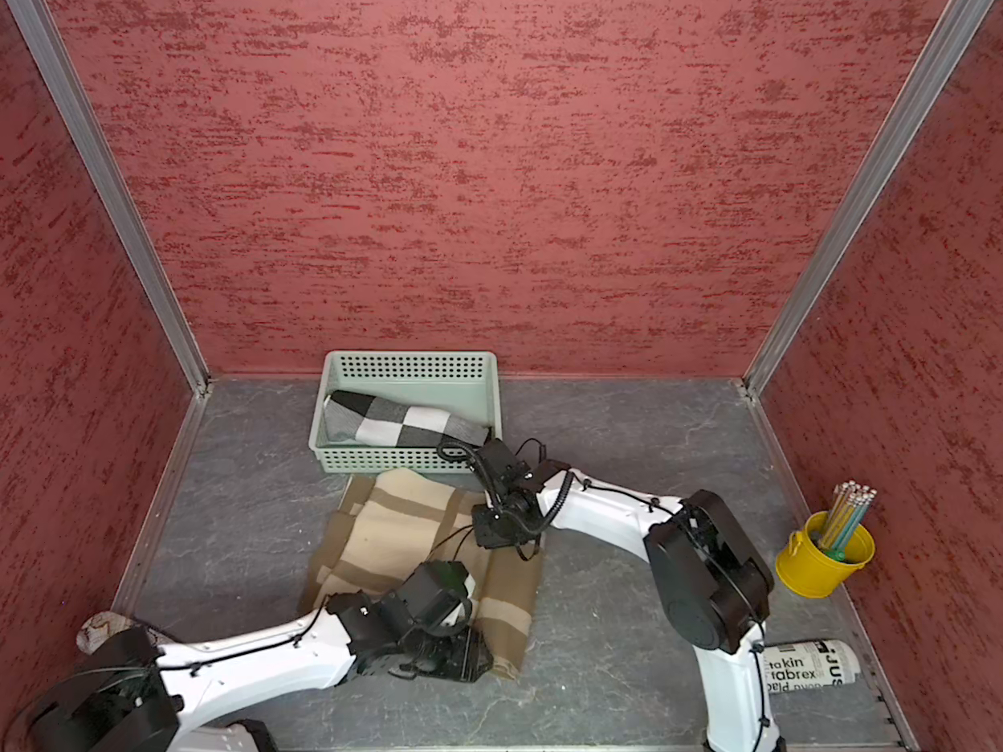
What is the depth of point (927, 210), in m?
0.832
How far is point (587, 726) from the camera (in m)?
0.814
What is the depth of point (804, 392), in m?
1.117
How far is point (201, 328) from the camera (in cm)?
117.6
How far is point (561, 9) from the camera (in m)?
0.744
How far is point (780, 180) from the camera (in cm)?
93.0
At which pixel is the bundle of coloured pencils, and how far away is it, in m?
(853, 499), 0.841 m
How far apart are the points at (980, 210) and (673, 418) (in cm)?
55.2
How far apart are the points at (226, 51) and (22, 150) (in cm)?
29.8
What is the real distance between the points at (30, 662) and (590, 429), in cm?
97.1
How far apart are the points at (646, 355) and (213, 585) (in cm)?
93.8
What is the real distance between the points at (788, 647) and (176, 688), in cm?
81.7
